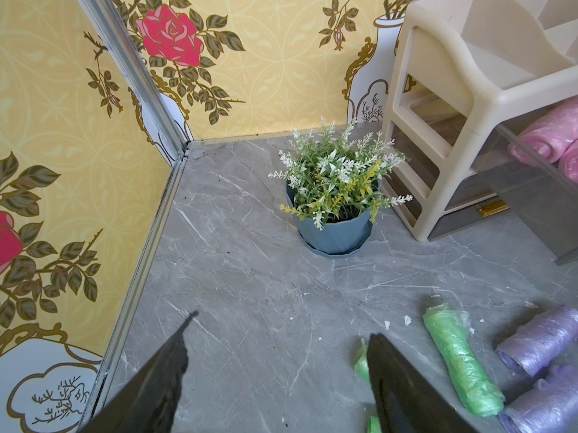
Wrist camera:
1. Moving the beige organizer at (505, 53) away from the photo's centre by pushing: which side is the pusher on, left or right?
left
2. If the image is given a quarter turn clockwise, would the potted plant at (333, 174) end up below or above the pink roll at (562, 122)?
above
3. Moving rightward in the image from the pink roll at (562, 122), is the gripper heading away from or toward the potted plant?
away from
4. From the camera's view, if the gripper moved a little rightward, would the space between it and the stored lilac roll at (540, 340) get larger or smaller?
smaller
5. Scanning upward from the bottom edge of the image, which of the stored lilac roll at (540, 340) or the potted plant do you hit last?
the potted plant
6. Zoomed in at the bottom of this image and scrolling up, which of the pink roll at (562, 122) or the stored lilac roll at (540, 340) comes into view first?
the stored lilac roll
